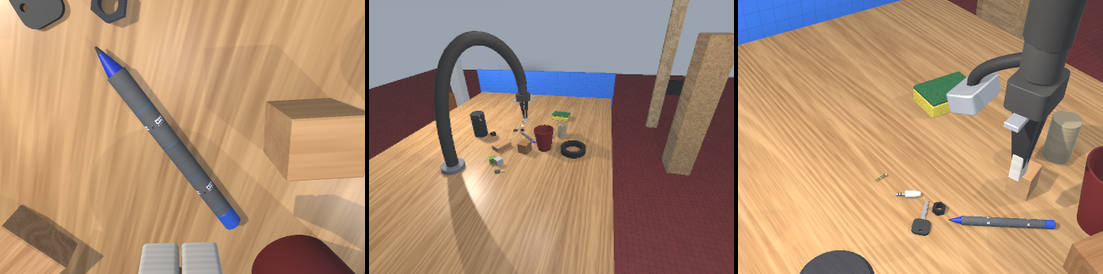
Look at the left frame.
How far does the nut located at <112, 17> sit from the block located at <315, 139>? Give it in cm.
Estimated: 11.4 cm.
In this image, is the spot at <103, 82> over 10 cm away from the camera? Answer yes or no.
Yes
Depth of the block located at <315, 139> from the viewer? Give it in cm.
Maybe 13.2 cm.
Estimate the distance that separates the marker located at <167, 140> and the spot at <191, 49>. Give it in cm.
About 5.2 cm.
Is the spot at <191, 49> less than 9 cm from the camera? Answer yes or no.
No
So is the marker located at <167, 140> further from the camera than 32 cm, would you say? Answer yes or no.
No
What is the depth value of the spot at <228, 87>? Give it in cm.
It's 16.4 cm away.
